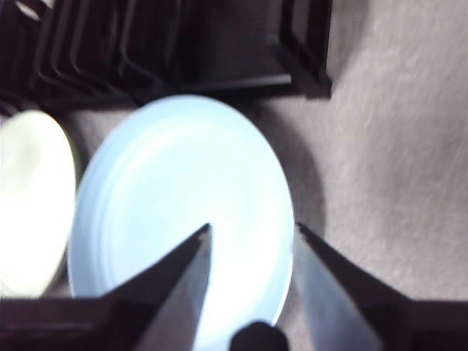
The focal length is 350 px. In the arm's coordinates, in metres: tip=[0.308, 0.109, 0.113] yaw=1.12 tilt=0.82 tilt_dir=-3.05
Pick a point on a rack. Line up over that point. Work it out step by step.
Rack: pixel (178, 41)
Spot straight below the gripper: (336, 260)
Gap right in the picture ≈ -0.106 m
Gap up in the picture ≈ 0.166 m
Picture right, in the arm's axes = (cos(yaw), sin(yaw)) = (cos(1.12), sin(1.12)) = (0.436, 0.900)
Picture up, in the arm's axes = (-sin(yaw), cos(yaw)) = (-0.900, 0.436)
Move = gap right · picture right + gap up · picture up = -0.106 · (0.436, 0.900) + 0.166 · (-0.900, 0.436) = (-0.196, -0.023) m
Target = tip + move = (0.308, 0.109) + (-0.196, -0.023) = (0.112, 0.086) m
Length of the move = √((-0.196)² + (-0.023)²) = 0.197 m
Lined up before moving (within 0.02 m)? 0.197 ≥ 0.02, so no
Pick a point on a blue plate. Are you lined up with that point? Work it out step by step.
Blue plate: pixel (178, 189)
Spot straight below the gripper: (336, 260)
Gap right in the picture ≈ -0.125 m
Gap up in the picture ≈ 0.055 m
Picture right, in the arm's axes = (cos(yaw), sin(yaw)) = (cos(1.12), sin(1.12)) = (0.436, 0.900)
Picture up, in the arm's axes = (-sin(yaw), cos(yaw)) = (-0.900, 0.436)
Move = gap right · picture right + gap up · picture up = -0.125 · (0.436, 0.900) + 0.055 · (-0.900, 0.436) = (-0.104, -0.089) m
Target = tip + move = (0.308, 0.109) + (-0.104, -0.089) = (0.204, 0.020) m
Length of the move = √((-0.104)² + (-0.089)²) = 0.137 m
Lined up (within 0.02 m)? 0.137 ≥ 0.02, so no
